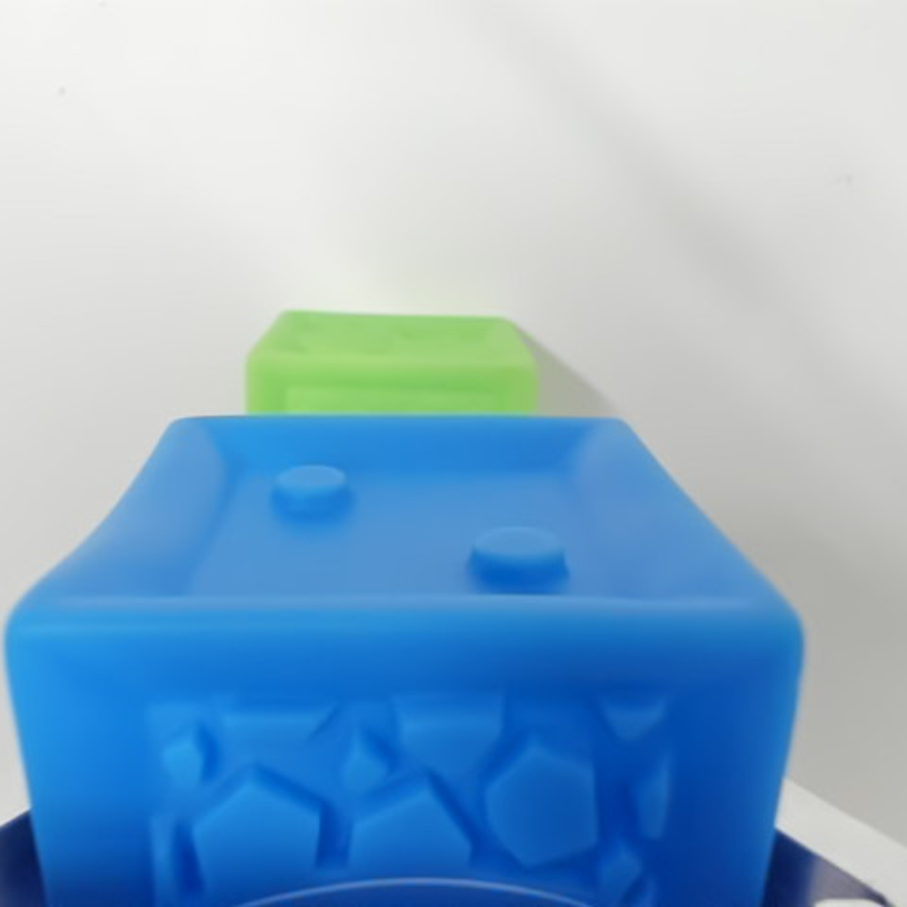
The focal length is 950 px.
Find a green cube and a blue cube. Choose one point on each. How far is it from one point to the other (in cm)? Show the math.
Green cube: pixel (318, 359), depth: about 17.7 cm
Blue cube: pixel (376, 647), depth: about 6.8 cm
Gap in the image plane: about 3.5 cm
Depth gap = 17.7 - 6.8 = 10.9 cm
Straight-line distance = sqrt(gap in the image plane^2 + depth gap^2) = sqrt(3.5^2 + 10.9^2) = 11.4 cm
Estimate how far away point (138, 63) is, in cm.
20.7
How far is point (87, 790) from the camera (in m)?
0.072
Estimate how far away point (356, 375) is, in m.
0.176
